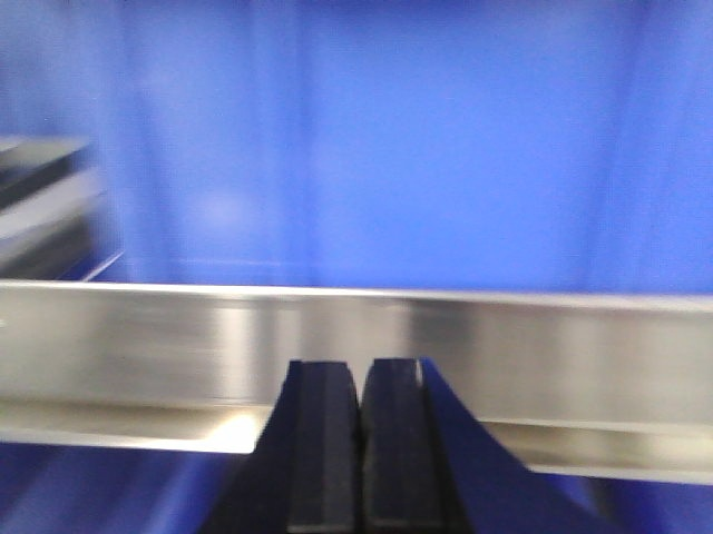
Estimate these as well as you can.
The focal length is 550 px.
Point (421, 251) to point (325, 85), how far? Measure in cm.
Answer: 8.6
Distance of point (325, 85) from the lens? Measure in cm.
Answer: 22.3
How far back from the lens is point (203, 243)? Measure in cm.
Answer: 25.9
